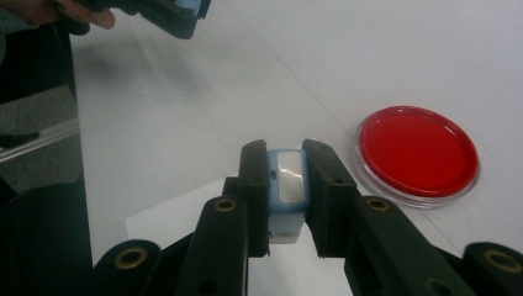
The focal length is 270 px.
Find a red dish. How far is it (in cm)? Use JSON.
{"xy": [417, 151], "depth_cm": 18.3}
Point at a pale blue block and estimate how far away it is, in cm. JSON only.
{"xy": [288, 181], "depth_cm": 9.0}
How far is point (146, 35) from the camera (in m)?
0.317
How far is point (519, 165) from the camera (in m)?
0.185
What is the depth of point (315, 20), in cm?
31.4
